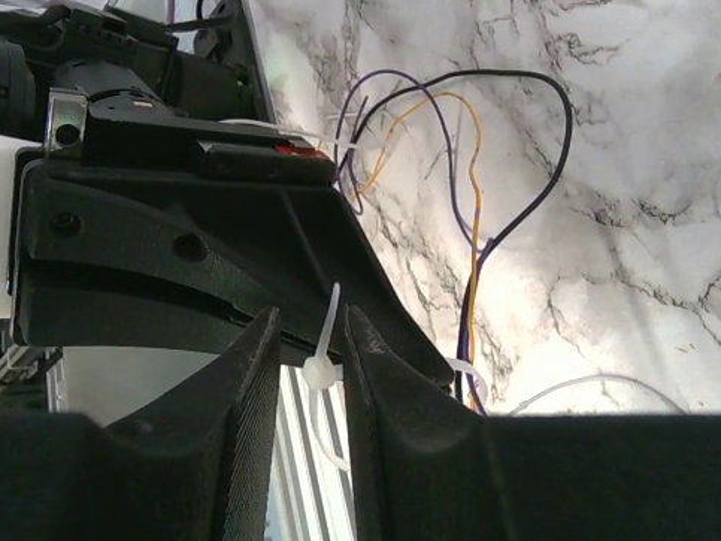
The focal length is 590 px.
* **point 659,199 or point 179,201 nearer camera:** point 179,201
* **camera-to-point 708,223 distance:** 23.1 cm
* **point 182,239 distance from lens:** 15.7 cm
